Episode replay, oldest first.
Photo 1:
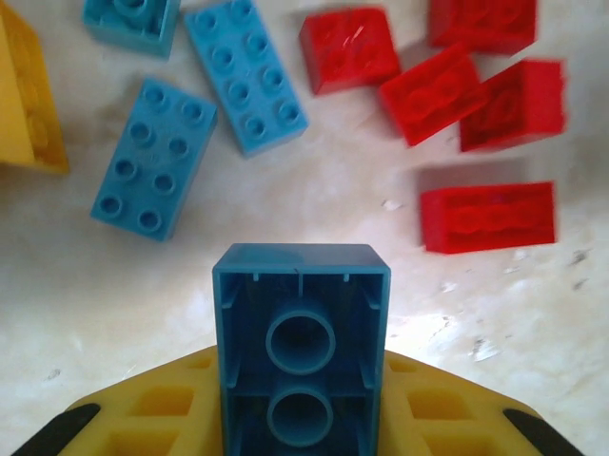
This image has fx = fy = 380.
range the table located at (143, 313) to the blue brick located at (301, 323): 116 mm
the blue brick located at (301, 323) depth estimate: 86 mm
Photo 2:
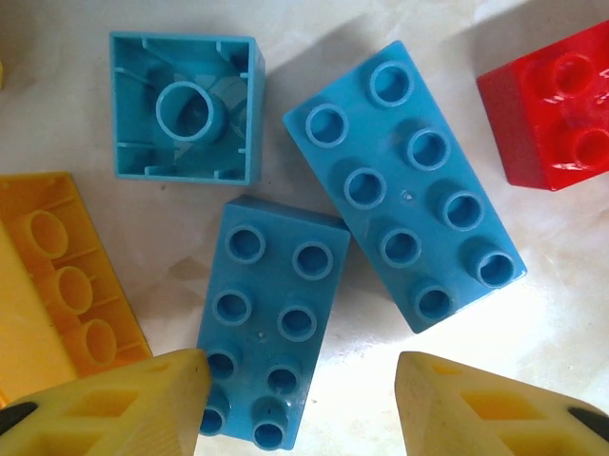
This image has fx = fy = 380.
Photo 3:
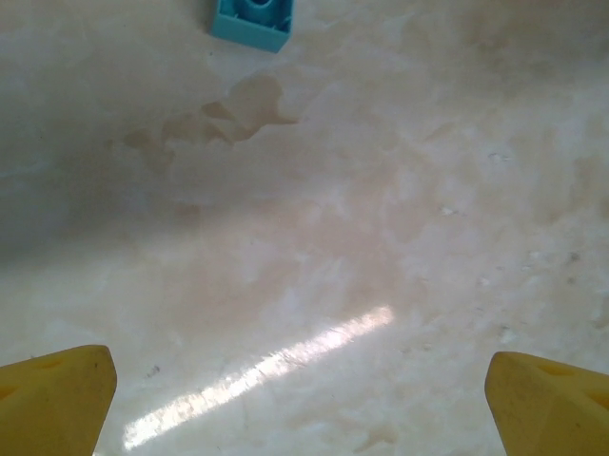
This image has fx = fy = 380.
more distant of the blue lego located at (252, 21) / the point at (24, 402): The blue lego located at (252, 21)
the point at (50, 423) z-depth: 72 mm
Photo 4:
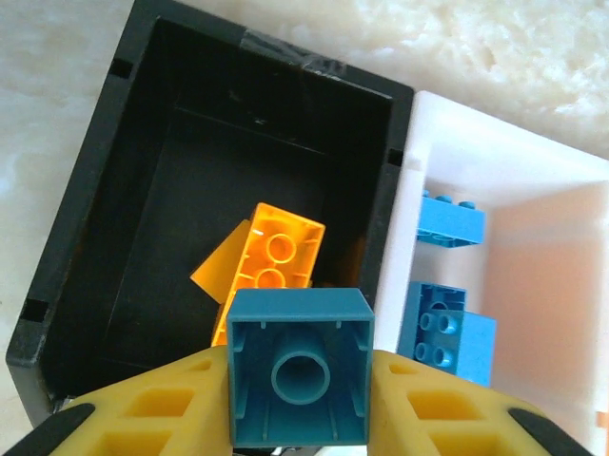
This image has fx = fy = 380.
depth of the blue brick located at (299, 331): 87 mm
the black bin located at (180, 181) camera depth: 209 mm
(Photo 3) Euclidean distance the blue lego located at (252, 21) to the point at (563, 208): 240 mm
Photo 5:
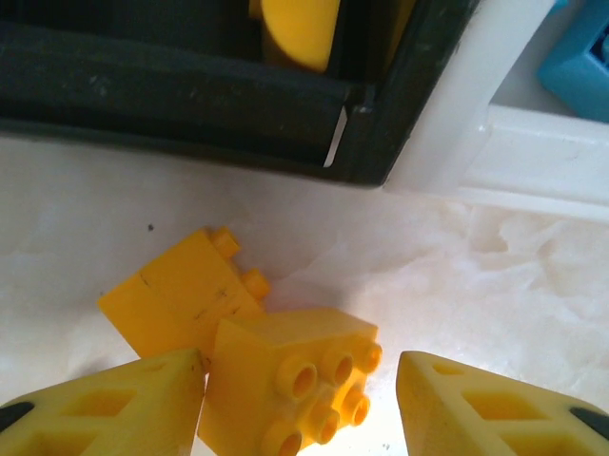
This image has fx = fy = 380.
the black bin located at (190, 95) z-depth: 78 mm
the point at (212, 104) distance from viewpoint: 80 mm
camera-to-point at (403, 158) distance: 86 mm
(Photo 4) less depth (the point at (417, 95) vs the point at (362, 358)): The point at (362, 358)
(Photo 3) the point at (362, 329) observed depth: 205 mm
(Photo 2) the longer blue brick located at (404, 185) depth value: 86 mm
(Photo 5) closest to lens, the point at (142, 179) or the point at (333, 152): The point at (333, 152)
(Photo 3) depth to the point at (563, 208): 259 mm
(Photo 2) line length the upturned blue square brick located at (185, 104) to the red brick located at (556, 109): 87 mm
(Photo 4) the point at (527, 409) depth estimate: 63 mm
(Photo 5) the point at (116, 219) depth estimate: 119 mm
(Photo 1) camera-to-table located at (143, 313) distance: 174 mm
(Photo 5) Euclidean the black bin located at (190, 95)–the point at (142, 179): 50 mm
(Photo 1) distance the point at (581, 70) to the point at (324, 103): 156 mm
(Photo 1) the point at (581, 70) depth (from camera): 215 mm
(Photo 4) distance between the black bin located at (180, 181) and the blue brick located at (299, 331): 148 mm
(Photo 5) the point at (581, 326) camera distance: 138 mm
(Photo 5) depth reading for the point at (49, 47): 72 mm
